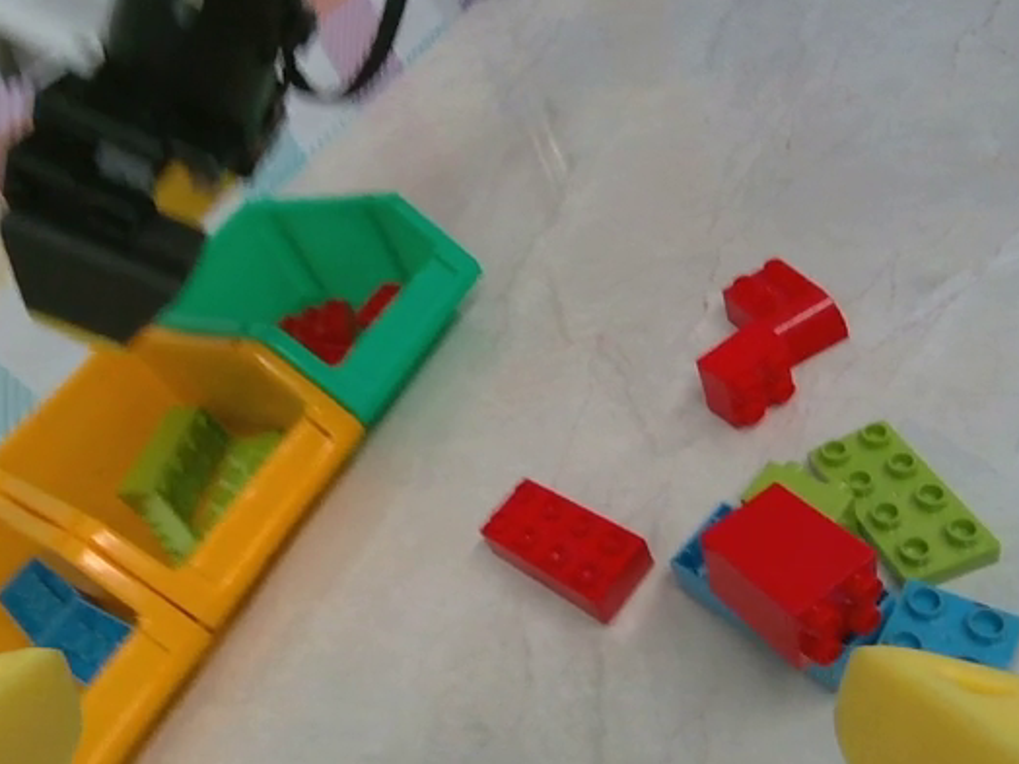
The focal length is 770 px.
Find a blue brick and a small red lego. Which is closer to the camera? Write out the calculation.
Blue brick: pixel (934, 621), depth ≈ 22.5 cm
Small red lego: pixel (747, 370), depth ≈ 30.7 cm
Depths: 22.5 < 30.7
Closer to the camera: blue brick
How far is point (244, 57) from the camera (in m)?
0.249
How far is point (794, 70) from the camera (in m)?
0.499
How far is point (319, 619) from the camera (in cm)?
34.8
